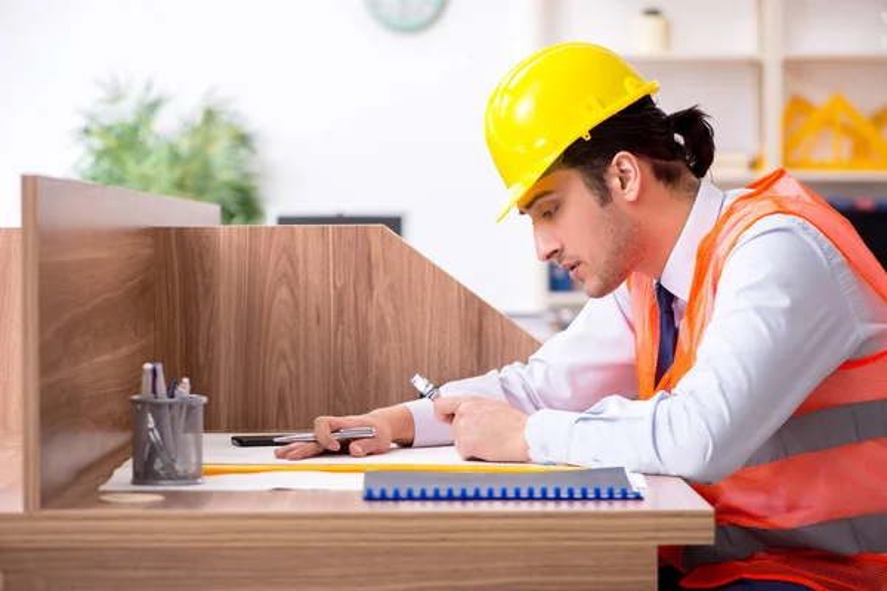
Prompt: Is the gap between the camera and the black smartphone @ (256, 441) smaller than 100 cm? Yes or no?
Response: no

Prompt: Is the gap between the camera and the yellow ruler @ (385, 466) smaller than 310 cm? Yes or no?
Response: yes

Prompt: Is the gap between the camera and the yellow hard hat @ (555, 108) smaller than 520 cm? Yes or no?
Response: yes

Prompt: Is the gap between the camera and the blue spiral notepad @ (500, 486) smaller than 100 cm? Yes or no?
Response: no

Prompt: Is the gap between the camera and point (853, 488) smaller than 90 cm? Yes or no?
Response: no

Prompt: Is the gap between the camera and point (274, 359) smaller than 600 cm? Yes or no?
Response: yes

